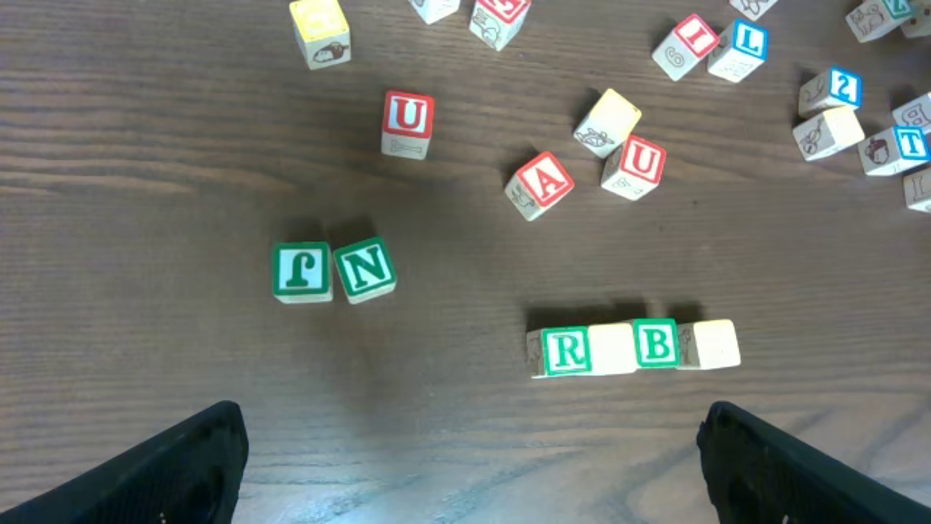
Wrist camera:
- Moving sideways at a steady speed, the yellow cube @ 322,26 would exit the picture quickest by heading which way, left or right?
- left
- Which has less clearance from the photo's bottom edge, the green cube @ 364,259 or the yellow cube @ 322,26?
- the green cube
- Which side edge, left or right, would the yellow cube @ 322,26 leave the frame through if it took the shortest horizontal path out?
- left
